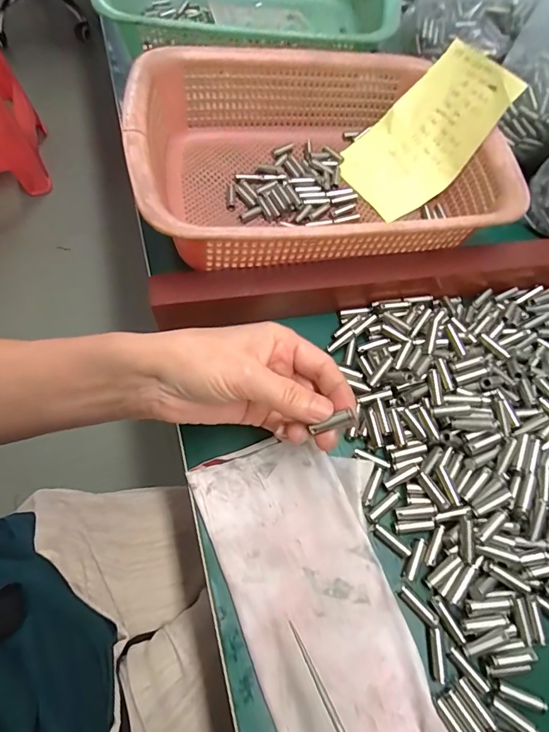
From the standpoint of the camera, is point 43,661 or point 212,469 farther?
point 43,661

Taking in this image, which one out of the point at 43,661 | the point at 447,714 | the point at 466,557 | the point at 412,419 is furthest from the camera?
the point at 43,661

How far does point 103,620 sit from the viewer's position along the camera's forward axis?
38.9cm

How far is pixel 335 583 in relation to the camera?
258 mm

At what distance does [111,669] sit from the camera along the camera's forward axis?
0.373 metres

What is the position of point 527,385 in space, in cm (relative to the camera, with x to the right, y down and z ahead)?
(17.4, 1.3, 29.7)

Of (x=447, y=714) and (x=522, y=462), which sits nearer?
(x=447, y=714)

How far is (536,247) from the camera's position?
0.339 m

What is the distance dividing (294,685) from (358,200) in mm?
361

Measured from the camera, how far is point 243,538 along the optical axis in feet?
0.870

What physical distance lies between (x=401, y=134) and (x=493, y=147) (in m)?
0.091

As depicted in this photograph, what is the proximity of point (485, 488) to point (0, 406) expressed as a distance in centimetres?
30.1

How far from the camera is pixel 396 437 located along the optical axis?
29.1 cm

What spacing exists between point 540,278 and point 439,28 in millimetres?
277

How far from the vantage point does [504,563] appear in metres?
0.259

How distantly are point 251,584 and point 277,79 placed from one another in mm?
410

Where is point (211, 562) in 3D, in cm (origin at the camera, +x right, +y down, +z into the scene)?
(-3.7, 11.5, 26.0)

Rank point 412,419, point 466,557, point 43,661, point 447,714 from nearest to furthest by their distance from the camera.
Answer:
1. point 447,714
2. point 466,557
3. point 412,419
4. point 43,661

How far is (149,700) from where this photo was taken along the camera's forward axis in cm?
35.8

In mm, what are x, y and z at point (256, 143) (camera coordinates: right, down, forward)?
(-18, -223, 417)

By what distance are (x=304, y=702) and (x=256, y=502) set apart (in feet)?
0.331

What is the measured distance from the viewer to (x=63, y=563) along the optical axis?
0.389 metres
